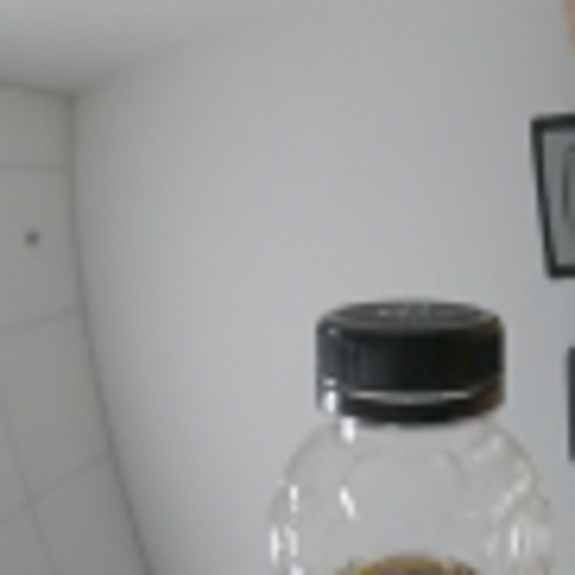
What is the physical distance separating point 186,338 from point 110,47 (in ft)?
3.825

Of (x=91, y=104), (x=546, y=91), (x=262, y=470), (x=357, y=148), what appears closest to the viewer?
(x=546, y=91)

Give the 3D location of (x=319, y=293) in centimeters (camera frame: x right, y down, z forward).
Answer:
(10.3, 2.0, 185.3)

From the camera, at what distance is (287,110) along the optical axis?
72.67 inches

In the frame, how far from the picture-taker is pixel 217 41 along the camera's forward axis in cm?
193.1

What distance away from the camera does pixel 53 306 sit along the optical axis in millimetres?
2071

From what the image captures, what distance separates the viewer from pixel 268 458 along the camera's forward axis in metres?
1.985

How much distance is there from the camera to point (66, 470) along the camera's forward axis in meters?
1.978

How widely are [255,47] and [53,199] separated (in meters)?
0.976

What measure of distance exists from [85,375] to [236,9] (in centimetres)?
151.6

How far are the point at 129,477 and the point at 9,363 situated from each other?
77.9 cm

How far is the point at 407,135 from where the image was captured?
5.589 ft

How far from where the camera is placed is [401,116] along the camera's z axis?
5.597 ft

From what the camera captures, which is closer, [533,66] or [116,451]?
[533,66]

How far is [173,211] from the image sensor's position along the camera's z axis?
2037mm

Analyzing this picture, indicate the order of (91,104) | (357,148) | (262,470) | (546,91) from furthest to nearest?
(91,104) → (262,470) → (357,148) → (546,91)

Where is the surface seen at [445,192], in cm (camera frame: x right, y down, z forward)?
(47.6, -31.0, 167.3)

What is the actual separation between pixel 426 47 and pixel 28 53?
1370 mm

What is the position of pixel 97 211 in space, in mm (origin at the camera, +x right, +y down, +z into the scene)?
(-789, -340, 2177)

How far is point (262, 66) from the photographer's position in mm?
1871

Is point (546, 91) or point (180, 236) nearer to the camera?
point (546, 91)

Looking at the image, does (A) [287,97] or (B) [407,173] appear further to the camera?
(A) [287,97]

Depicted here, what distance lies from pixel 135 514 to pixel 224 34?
2.000 m
